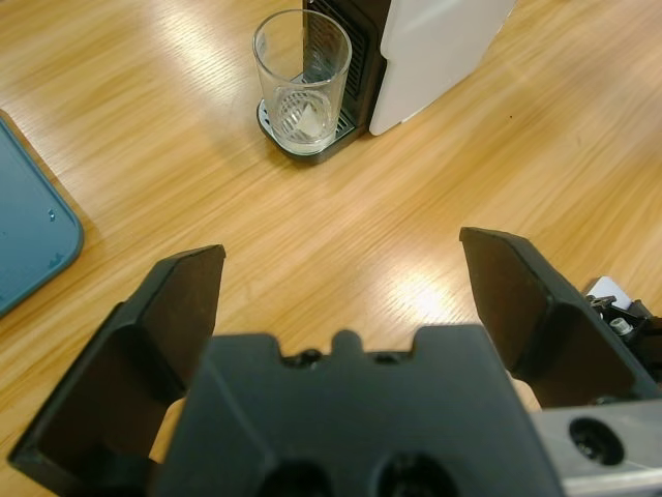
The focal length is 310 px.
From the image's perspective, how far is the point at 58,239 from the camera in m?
0.271

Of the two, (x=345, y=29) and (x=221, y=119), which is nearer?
(x=345, y=29)

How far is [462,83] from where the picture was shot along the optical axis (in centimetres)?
37.7

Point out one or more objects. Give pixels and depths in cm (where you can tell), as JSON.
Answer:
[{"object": "glass", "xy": [302, 78]}, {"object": "drip tray", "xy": [294, 148], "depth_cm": 29.2}]

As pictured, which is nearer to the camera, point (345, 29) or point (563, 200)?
point (345, 29)

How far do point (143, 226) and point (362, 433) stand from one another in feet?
1.023

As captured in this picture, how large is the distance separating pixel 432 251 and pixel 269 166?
0.622 feet

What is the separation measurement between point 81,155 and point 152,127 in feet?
0.235

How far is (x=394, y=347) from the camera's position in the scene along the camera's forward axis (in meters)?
0.287

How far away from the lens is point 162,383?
0.273 ft

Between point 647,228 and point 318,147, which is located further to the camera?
point 647,228

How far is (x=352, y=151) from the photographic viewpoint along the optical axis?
333mm

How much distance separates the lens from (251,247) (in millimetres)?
294

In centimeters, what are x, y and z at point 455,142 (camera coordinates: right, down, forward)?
(13.5, -14.5, 35.3)

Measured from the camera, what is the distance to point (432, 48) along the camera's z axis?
26.2 centimetres

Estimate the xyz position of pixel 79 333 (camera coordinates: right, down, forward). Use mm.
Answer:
(-218, 55, 256)

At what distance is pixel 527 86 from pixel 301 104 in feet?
1.072

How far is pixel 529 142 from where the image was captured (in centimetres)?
36.6
